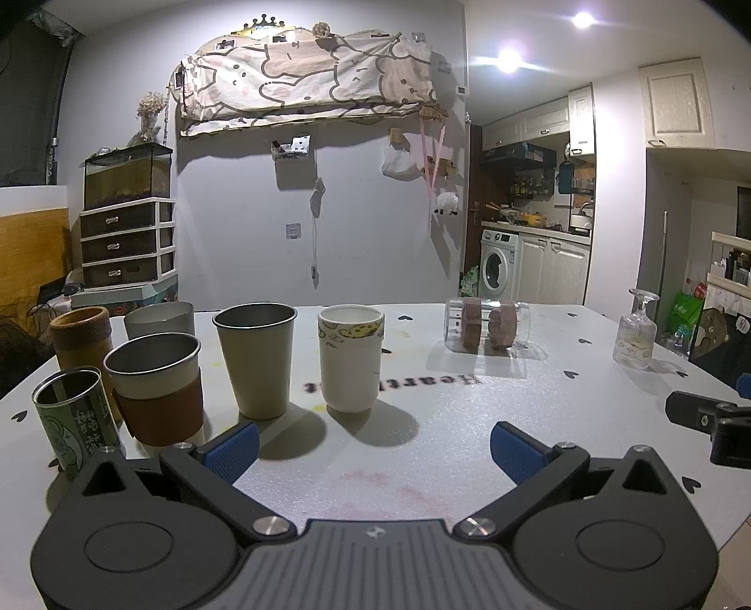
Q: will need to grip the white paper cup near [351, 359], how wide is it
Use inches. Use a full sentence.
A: The true width of the white paper cup near [351, 359] is 2.2 inches.
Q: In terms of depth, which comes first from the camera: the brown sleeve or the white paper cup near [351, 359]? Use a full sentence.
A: Comparing how far the brown sleeve and the white paper cup near [351, 359] are from the camera, the nearer is the brown sleeve.
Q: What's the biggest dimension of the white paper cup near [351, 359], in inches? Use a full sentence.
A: Along its longest axis, the white paper cup near [351, 359] measures 4.2 inches.
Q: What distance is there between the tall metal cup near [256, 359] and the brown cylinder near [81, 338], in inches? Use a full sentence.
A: The actual distance between the tall metal cup near [256, 359] and the brown cylinder is close to 7.1 inches.
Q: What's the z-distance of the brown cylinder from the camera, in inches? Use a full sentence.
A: The brown cylinder is at a depth of 9.5 inches.
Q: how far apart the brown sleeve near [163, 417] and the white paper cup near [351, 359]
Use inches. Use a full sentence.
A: The estimated distance from the white paper cup near [351, 359] to the brown sleeve is 6.7 inches.
